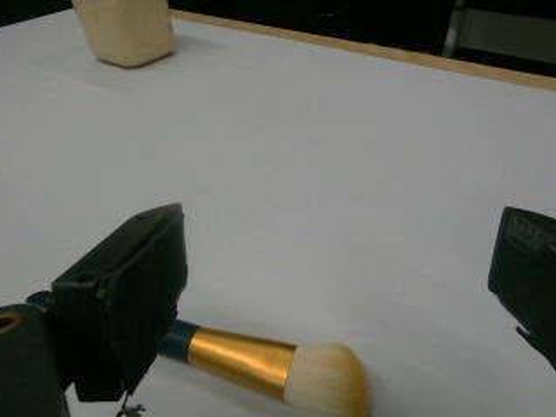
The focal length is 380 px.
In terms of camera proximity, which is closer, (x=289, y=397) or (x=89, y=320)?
(x=89, y=320)

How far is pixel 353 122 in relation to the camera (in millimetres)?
338

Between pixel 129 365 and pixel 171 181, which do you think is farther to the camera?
pixel 171 181

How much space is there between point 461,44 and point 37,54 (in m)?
1.59

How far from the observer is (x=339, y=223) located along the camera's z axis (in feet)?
0.79

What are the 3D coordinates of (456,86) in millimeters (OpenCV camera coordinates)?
(190, -130, 389)

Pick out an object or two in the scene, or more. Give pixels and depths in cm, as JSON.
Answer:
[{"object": "brush", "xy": [268, 364], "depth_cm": 15.9}]

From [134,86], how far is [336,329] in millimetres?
351

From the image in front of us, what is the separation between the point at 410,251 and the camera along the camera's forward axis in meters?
0.22

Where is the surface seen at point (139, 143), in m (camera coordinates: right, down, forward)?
(-0.117, -0.055, 0.327)

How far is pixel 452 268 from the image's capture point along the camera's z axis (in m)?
0.21

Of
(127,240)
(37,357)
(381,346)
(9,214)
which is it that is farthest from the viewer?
(9,214)

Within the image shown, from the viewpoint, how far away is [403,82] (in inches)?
15.80

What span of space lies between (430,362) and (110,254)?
0.15 metres

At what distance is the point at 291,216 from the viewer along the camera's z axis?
9.81 inches

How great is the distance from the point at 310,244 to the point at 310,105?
18.4cm

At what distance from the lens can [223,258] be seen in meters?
0.23

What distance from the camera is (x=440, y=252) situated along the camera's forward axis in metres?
0.22
